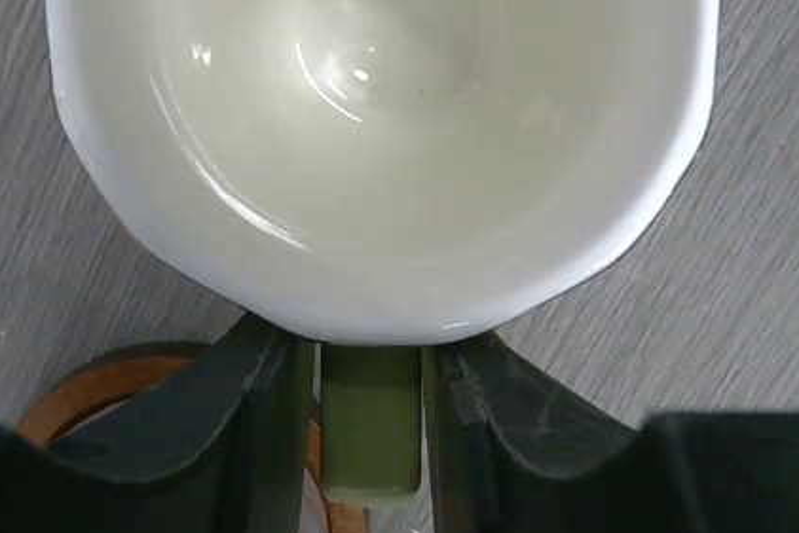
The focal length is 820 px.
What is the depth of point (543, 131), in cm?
10.7
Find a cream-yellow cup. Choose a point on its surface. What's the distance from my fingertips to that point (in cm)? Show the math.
Where the fingertips would meet: at (363, 299), depth ≈ 14.9 cm
Cream-yellow cup: at (380, 25), depth ≈ 11.2 cm
Ahead = object depth - fingertip depth = 11.2 - 14.9 = -3.7 cm
Right of the fingertips ≈ 0.3 cm
Down from the fingertips ≈ -4.2 cm
Total distance = √(ahead² + right² + down²) = √((-3.7)² + 0.3² + (-4.2)²) = 5.6 cm
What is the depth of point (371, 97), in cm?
11.4
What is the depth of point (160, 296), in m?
0.232
